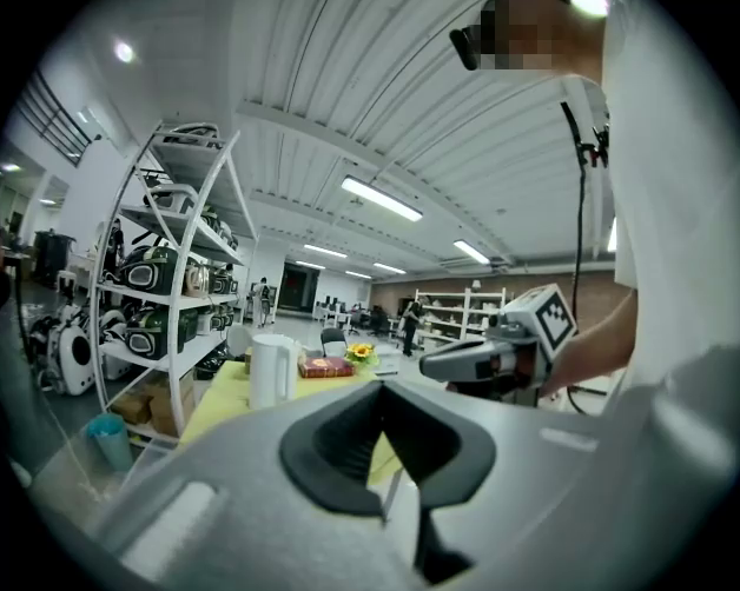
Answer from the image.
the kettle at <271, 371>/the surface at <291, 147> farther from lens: surface at <291, 147>
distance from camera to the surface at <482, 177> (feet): 5.6
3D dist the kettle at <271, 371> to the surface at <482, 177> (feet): 8.8
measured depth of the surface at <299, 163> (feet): 6.7
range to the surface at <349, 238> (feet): 15.2
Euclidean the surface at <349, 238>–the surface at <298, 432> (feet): 16.0
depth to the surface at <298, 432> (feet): 0.2
